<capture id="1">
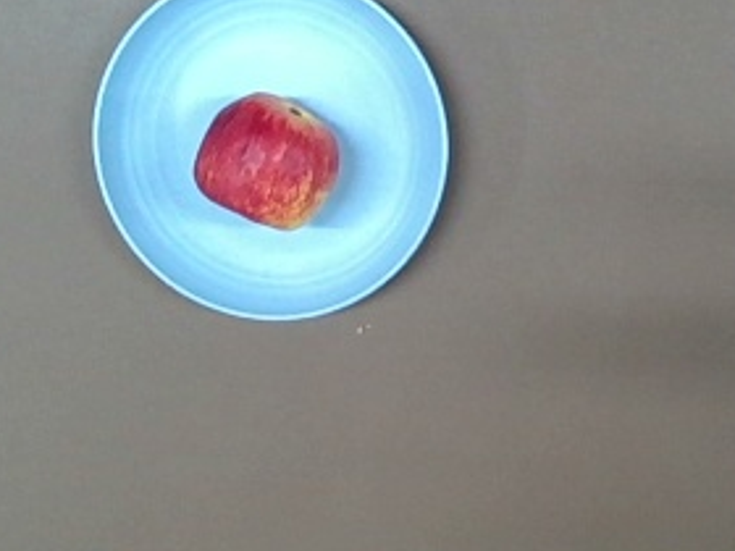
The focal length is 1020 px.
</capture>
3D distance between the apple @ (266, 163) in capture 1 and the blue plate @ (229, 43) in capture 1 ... 95 mm
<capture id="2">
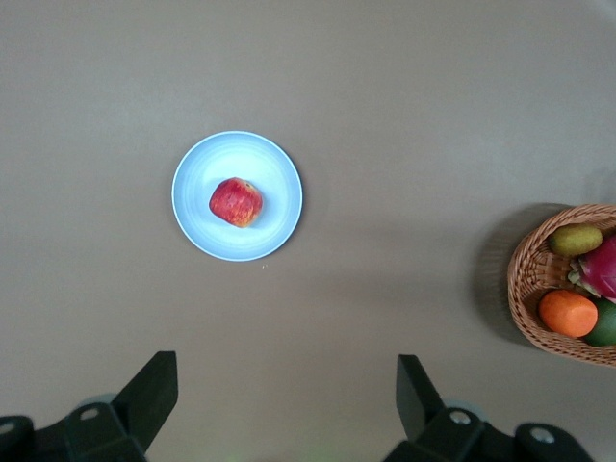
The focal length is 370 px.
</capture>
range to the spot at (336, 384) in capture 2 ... 653 mm
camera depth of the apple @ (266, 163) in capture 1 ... 528 mm
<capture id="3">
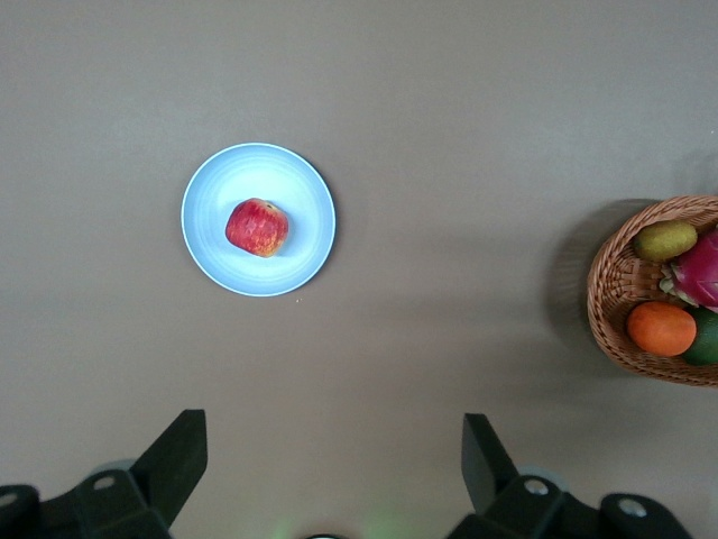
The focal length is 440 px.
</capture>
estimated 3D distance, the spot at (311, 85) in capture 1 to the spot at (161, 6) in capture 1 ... 91 mm
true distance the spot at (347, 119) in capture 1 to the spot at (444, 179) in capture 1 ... 66 mm
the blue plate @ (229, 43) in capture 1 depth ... 583 mm
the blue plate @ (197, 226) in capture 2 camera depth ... 589 mm
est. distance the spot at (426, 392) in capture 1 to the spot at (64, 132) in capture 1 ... 262 mm
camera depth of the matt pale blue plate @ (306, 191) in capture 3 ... 570 mm
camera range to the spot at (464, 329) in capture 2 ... 642 mm
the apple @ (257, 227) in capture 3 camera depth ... 516 mm
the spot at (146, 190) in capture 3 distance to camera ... 575 mm
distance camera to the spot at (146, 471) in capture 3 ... 115 mm
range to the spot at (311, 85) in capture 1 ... 583 mm
